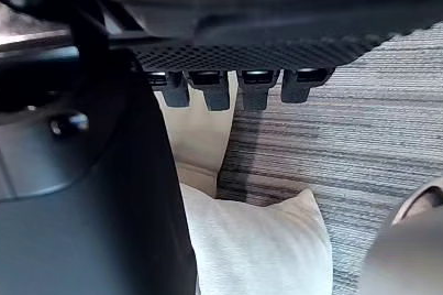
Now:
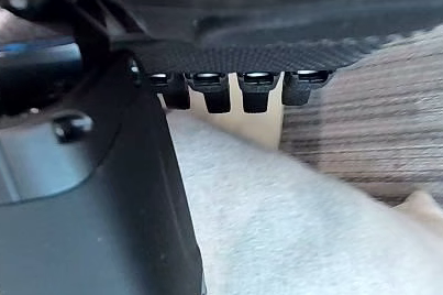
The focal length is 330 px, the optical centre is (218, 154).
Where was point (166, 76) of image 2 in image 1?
on the gripper
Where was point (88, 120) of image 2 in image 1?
on the gripper
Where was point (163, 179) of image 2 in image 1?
on the gripper
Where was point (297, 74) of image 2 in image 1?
on the gripper
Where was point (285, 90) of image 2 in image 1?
on the gripper
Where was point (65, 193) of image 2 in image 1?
on the gripper
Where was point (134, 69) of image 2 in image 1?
on the gripper
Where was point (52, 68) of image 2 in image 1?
on the gripper
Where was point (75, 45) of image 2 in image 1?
on the gripper
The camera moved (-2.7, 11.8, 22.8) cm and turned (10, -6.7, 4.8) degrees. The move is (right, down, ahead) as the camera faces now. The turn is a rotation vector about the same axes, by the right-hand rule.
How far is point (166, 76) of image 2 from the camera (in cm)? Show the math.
Match in image 1: it moves with the camera, so can't triangulate
Depth by eye ≈ 8.6 cm
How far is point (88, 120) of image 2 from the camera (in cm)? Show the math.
Match in image 1: it moves with the camera, so can't triangulate
Depth by eye ≈ 4.7 cm
